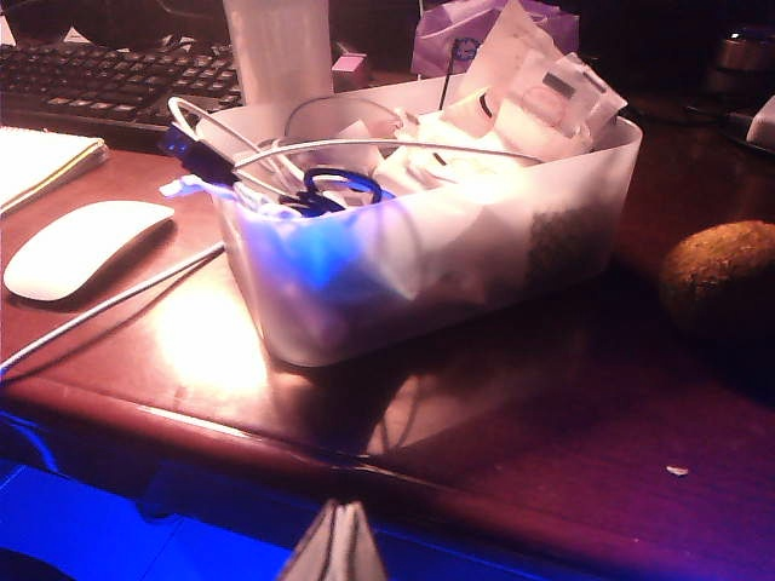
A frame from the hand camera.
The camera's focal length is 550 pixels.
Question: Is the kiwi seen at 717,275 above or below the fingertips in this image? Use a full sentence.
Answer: The kiwi seen at 717,275 appears above the fingertips in the image.

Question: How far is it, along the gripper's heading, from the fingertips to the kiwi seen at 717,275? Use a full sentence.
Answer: The along-axis distance from the fingertips to the kiwi seen at 717,275 works out to 6.6 in.

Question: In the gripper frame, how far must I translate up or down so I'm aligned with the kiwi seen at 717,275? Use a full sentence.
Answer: The gripper's vertical error to the kiwi seen at 717,275, expressed in its own frame, is 1.6 in down.

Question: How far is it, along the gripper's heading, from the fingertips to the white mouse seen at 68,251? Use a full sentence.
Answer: The along-axis distance from the fingertips to the white mouse seen at 68,251 works out to 9.5 in.

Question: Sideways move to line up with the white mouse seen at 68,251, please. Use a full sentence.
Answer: The left-right offset of the white mouse seen at 68,251 with respect to the end effector is 7.7 in to the left.

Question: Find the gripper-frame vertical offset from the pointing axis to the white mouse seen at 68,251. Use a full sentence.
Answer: The up/down move of the end effector in its own frame that lines it up with the white mouse seen at 68,251 is 2.5 in down.

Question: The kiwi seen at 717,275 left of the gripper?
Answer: No.

